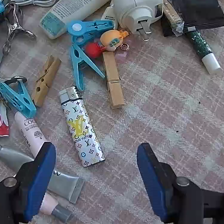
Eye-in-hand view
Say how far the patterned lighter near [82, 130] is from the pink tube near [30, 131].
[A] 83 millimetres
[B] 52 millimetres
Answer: [B] 52 millimetres
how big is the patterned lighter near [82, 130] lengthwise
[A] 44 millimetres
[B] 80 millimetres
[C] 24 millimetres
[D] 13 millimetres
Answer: [B] 80 millimetres
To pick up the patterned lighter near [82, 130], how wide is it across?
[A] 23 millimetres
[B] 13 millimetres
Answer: [A] 23 millimetres
